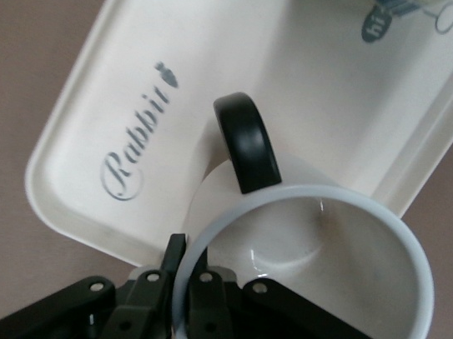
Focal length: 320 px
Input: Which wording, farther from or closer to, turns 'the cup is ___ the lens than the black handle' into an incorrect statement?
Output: closer to
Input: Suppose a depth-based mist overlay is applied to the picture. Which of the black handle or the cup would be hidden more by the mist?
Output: the cup
